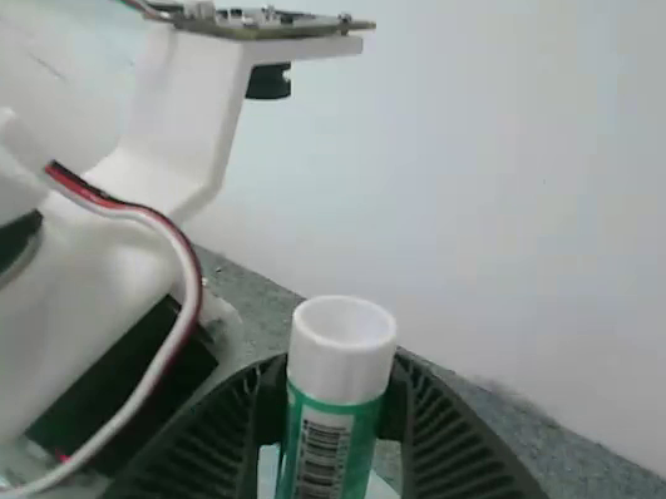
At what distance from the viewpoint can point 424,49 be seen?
40.9cm

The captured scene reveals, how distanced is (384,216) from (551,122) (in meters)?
0.157

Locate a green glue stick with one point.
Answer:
[331, 436]

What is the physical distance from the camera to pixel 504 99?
0.386m

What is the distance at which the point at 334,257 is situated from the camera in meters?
0.515

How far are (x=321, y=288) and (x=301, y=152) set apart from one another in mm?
126

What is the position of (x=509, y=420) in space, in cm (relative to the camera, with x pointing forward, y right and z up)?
(39.8, 12.6, -12.3)

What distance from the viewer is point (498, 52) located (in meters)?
0.379

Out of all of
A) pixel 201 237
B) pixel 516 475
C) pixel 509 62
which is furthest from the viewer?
pixel 201 237

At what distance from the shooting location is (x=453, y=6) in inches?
15.36

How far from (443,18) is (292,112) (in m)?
0.158

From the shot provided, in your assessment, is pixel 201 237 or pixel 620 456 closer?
pixel 620 456

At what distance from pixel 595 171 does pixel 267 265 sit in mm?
311

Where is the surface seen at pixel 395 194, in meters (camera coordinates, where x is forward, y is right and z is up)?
(0.466, 0.052, 0.045)

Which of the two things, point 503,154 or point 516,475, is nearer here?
point 516,475

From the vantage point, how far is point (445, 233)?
1.465 ft

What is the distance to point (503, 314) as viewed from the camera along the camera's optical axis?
0.437 m

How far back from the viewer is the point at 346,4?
1.431 ft
